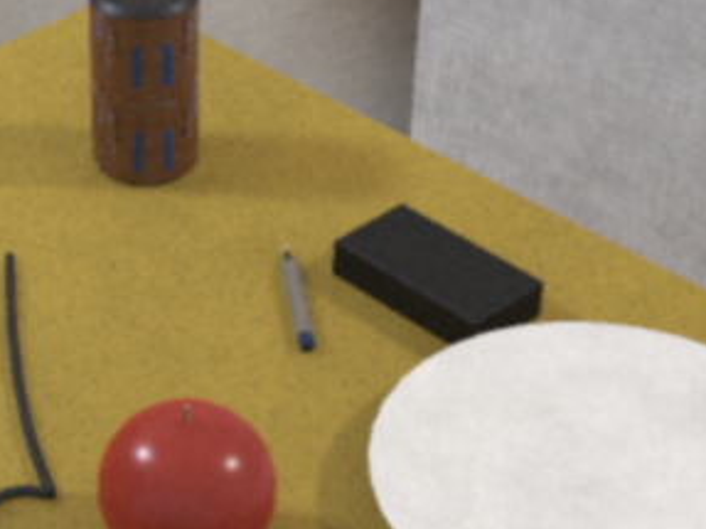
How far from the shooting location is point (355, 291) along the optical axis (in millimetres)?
1106

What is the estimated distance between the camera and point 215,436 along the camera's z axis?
884 mm

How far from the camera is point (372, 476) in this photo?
94.9 centimetres

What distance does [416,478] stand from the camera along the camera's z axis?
96.3 cm

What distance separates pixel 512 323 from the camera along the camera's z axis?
1077 millimetres

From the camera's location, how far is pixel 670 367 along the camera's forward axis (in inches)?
40.98

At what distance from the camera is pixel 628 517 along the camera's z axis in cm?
96.5

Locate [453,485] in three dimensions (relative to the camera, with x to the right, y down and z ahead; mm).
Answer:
(48, 107, 971)

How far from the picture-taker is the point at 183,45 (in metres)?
1.13

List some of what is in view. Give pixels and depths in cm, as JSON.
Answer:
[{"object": "pen", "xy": [298, 303], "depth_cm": 107.9}, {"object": "can", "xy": [143, 75], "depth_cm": 112.9}, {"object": "plate", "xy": [623, 490], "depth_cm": 98.1}]

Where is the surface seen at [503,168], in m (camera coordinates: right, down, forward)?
(0.127, -0.083, 1.708)
